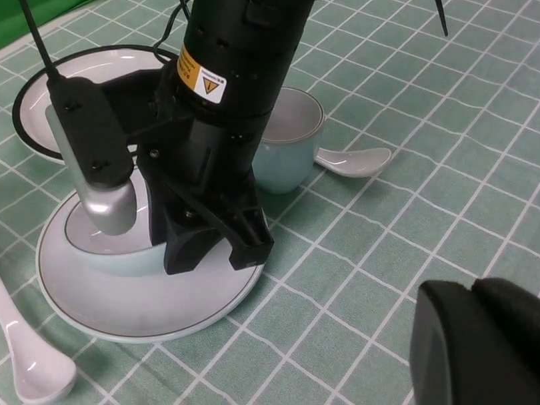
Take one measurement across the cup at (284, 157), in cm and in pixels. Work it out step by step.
Real size ≈ 9.1 cm
Endpoints: (271, 194), (309, 94)
Apparent size = √((309 − 271)² + (194 − 94)²) = 107 px
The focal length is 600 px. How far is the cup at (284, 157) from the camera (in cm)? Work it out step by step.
Distance = focal length × real size / apparent size = 600 × 9.1 / 107 = 51.0 cm
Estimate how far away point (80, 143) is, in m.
0.300
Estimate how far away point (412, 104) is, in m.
0.612
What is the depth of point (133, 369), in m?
0.418
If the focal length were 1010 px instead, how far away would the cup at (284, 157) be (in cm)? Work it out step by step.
Distance = focal length × real size / apparent size = 1010 × 9.1 / 107 = 85.9 cm
